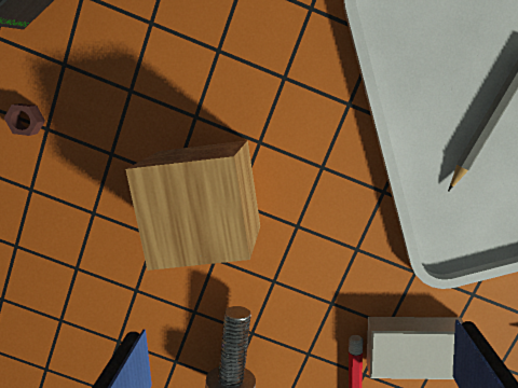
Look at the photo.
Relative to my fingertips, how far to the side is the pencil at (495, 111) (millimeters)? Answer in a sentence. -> With respect to the gripper tips, the lateral displacement of the pencil at (495, 111) is 104 millimeters right.
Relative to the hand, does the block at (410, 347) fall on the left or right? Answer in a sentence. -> To line up with the block at (410, 347), the gripper must shift right.
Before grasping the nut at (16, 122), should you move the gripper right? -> No.
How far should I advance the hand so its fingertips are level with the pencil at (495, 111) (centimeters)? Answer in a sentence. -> In the pointing direction, the distance still to close between the jaws and the pencil at (495, 111) is 12.4 centimeters.
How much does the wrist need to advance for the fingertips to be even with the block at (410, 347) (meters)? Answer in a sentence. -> Ignoring sideways offset, the block at (410, 347) is ahead of the fingertips along the gripper's pointing direction by 0.121 meters.
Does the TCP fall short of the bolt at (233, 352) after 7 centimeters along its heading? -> Yes.
